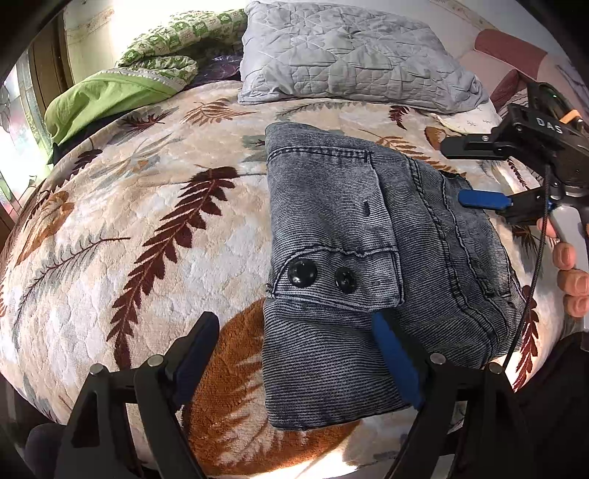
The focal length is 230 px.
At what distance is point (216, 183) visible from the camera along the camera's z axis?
0.22 metres

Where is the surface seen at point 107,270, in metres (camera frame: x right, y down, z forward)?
(-0.164, 0.015, 0.149)

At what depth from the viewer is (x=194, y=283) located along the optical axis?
0.497ft

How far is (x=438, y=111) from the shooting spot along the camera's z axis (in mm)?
409

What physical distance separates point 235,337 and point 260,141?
0.834 ft

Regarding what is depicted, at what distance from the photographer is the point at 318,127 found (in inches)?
12.54

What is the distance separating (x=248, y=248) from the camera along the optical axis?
0.17m

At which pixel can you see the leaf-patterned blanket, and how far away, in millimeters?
[129,228], 179 millimeters

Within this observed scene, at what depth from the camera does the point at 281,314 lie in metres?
0.11

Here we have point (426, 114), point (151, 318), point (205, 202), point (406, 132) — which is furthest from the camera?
point (426, 114)

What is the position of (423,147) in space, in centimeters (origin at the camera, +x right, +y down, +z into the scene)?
(22.7, -18.5, 31.4)

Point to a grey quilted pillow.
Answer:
[353, 55]

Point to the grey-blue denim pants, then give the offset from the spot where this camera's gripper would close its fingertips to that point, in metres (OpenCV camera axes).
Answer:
(353,258), offset (0.033, -0.032, -0.009)

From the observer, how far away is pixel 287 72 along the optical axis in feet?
1.16

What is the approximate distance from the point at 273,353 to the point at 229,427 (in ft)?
0.22

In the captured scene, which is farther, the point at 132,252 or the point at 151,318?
the point at 132,252

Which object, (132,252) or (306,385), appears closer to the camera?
(306,385)

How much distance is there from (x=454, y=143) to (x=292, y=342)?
175mm

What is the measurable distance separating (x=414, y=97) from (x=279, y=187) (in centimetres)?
50.5

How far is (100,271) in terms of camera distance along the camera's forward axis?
0.15m
